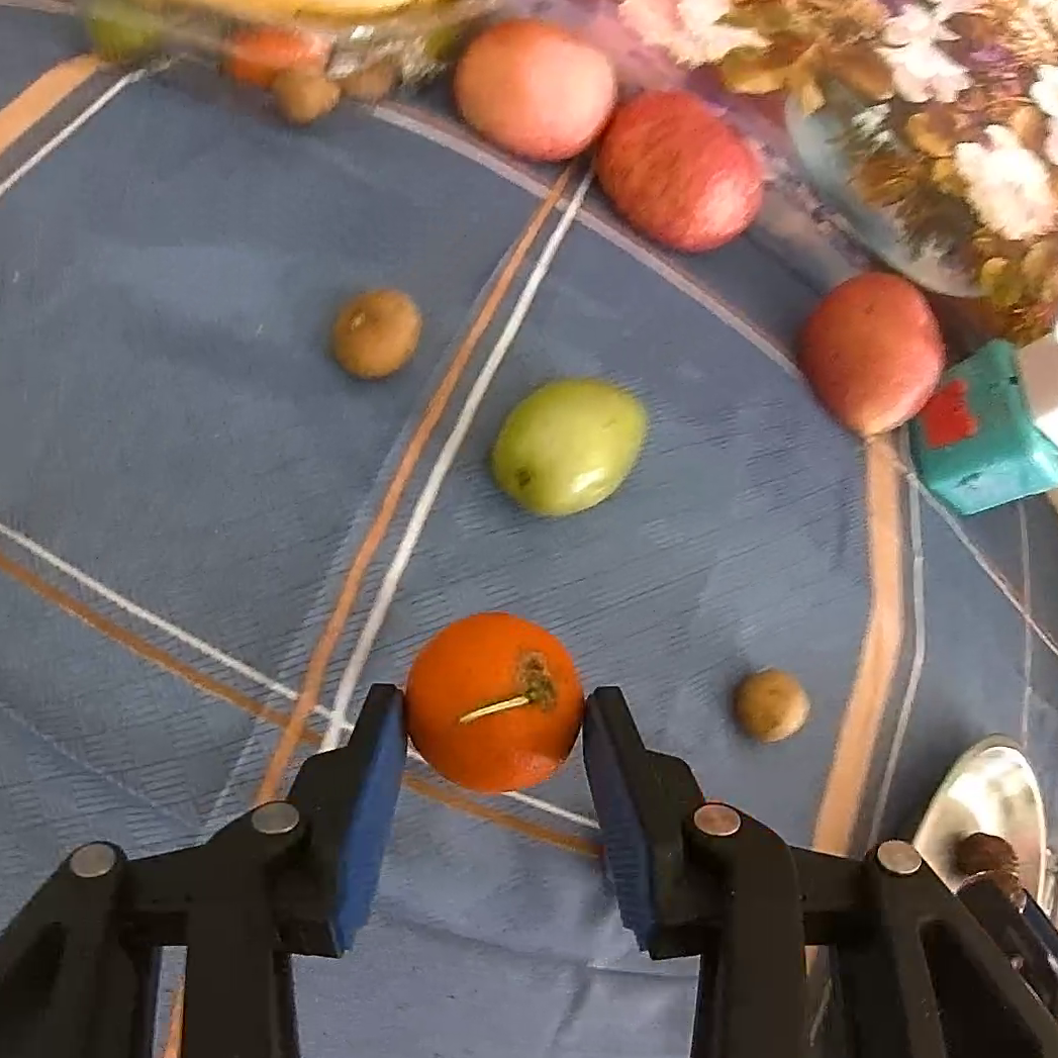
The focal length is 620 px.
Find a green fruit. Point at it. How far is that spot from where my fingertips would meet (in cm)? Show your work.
Where the fingertips would meet: at (484, 697), depth ~ 13.1 cm
Green fruit: at (569, 444), depth ~ 16.8 cm
Forward = object depth - fingertip depth = 16.8 - 13.1 = 3.7 cm
Right of the fingertips ~ 2.3 cm
Down from the fingertips ~ -6.0 cm
Straight-line distance = sqrt(forward**2 + right**2 + down**2) = sqrt(3.7**2 + 2.3**2 + (-6.0)**2) = 7.4 cm
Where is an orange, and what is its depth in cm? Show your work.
Location: (490, 658)
Edges: (410, 669), (575, 735)
Size in pixels = sqrt((575 - 410)**2 + (735 - 669)**2) = 178 px
Real size ~ 3.4 cm
Depth = focal length * real size / size in pixels = 620 * 3.4 / 178 = 11.8 cm
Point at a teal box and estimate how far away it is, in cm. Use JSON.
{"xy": [979, 449], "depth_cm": 26.6}
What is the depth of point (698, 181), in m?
0.221
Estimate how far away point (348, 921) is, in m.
0.069
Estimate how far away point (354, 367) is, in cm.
17.6
